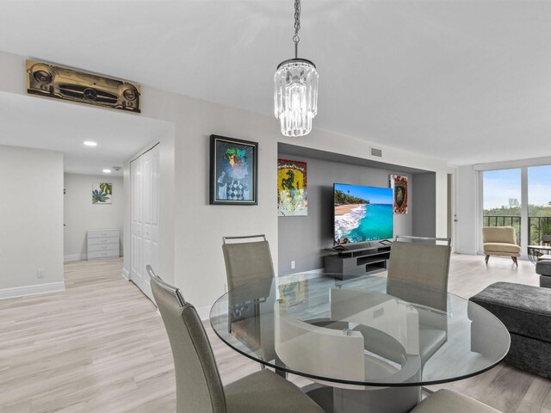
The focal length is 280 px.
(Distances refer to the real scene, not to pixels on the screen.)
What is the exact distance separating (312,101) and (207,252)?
6.85ft

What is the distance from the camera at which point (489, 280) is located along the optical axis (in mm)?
4582

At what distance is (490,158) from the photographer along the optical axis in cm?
649

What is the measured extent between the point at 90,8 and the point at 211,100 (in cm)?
148

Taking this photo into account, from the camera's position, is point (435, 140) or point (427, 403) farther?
point (435, 140)

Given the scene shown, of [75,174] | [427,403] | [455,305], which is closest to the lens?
[427,403]

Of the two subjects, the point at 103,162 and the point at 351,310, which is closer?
the point at 351,310

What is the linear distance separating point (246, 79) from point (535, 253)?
24.6 ft

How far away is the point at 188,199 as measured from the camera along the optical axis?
2963 millimetres

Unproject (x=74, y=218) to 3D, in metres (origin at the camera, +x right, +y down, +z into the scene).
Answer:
(-4.80, 0.28, 6.69)

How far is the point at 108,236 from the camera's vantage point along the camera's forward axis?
692cm

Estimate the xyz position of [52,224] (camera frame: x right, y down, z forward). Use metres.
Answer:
(-3.30, 0.27, 4.14)

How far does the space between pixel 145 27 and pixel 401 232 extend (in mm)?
6534

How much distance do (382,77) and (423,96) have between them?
2.48 feet

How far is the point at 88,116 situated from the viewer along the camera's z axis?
2.72 meters

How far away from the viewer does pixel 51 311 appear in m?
3.29

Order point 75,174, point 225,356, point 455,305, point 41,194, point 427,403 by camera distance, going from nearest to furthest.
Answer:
1. point 427,403
2. point 455,305
3. point 225,356
4. point 41,194
5. point 75,174

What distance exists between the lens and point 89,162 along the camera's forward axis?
5.18 metres

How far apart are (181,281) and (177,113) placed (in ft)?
5.75

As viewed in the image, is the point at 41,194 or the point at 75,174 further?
the point at 75,174

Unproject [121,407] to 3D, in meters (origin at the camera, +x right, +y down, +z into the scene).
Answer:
(-0.93, 1.21, 1.69)

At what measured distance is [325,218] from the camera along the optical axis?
16.2 ft

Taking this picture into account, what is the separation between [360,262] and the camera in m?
4.82
